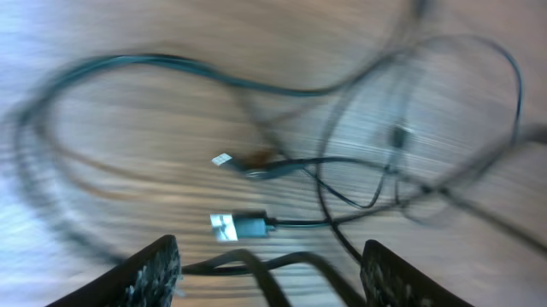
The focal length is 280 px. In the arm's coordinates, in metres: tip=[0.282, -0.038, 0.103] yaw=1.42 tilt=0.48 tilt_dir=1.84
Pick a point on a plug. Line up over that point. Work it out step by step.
Plug: at (248, 224)
Where the gripper would land: (201, 161)
Error right in the picture ≈ 0.035 m
Error up in the picture ≈ -0.059 m
Picture right, in the arm's axes = (cos(yaw), sin(yaw)) = (cos(1.42), sin(1.42)) = (0.150, 0.989)
Picture up, in the arm's axes = (-sin(yaw), cos(yaw)) = (-0.989, 0.150)
Move = error right * picture right + error up * picture up = 0.035 * (0.150, 0.989) + (-0.059) * (-0.989, 0.150) = (0.064, 0.026) m
New position = tip + move = (0.282, -0.038) + (0.064, 0.026) = (0.346, -0.012) m
Distance to move = sqrt(0.064^2 + 0.026^2) = 0.069 m
Lined up to begin with (within 0.02 m)? 0.069 >= 0.02, so no
